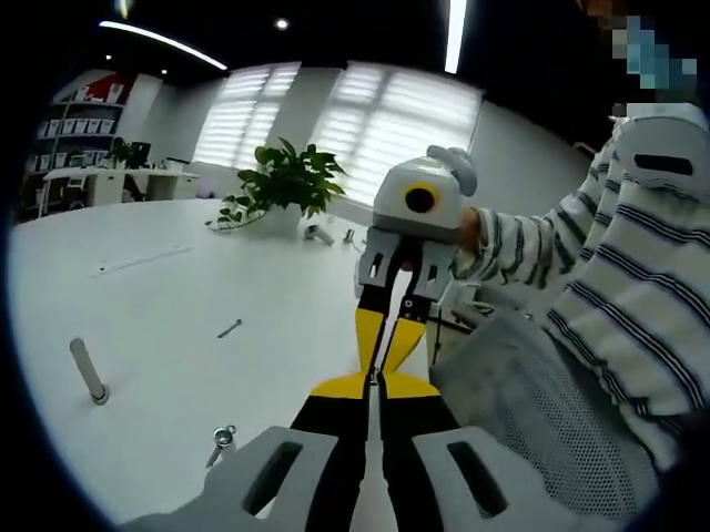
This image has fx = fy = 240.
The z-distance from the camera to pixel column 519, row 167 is 6.2 ft.
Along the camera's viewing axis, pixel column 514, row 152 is 6.2 ft out.
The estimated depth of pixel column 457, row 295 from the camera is 5.8 ft.
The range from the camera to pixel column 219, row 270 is 1.3 ft.
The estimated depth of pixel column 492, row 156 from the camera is 6.4 ft.
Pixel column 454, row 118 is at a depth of 6.7 ft.
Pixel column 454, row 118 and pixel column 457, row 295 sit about 6.2 ft from each other.
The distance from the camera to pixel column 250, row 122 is 8.2 ft.
